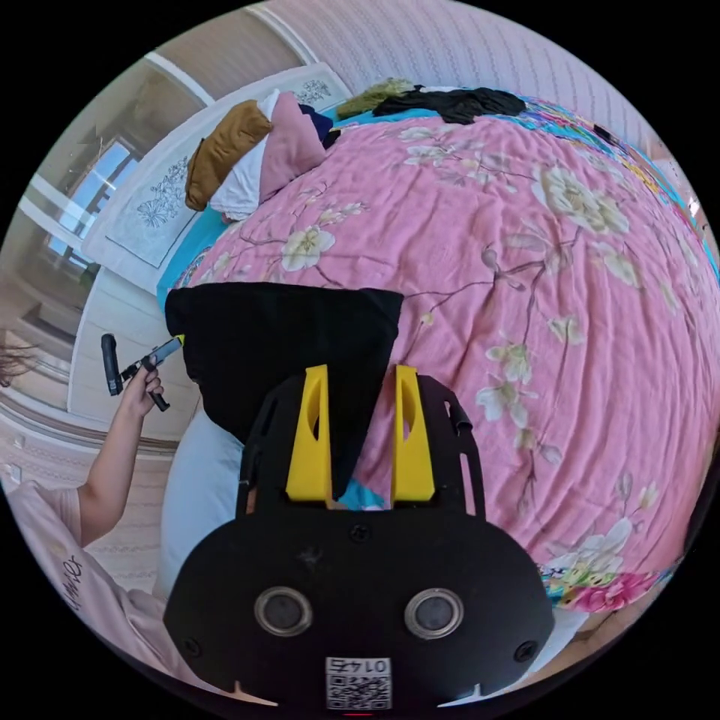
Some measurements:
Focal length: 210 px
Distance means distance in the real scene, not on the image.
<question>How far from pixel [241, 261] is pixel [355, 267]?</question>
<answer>0.342 m</answer>
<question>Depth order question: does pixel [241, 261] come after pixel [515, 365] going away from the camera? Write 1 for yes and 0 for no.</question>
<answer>1</answer>
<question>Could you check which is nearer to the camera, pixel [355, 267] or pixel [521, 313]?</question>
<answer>pixel [521, 313]</answer>
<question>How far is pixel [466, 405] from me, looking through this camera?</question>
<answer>0.184 m</answer>
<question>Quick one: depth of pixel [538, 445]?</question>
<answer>0.145 m</answer>
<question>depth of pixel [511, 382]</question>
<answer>0.172 m</answer>
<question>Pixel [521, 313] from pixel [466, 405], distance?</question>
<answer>0.119 m</answer>
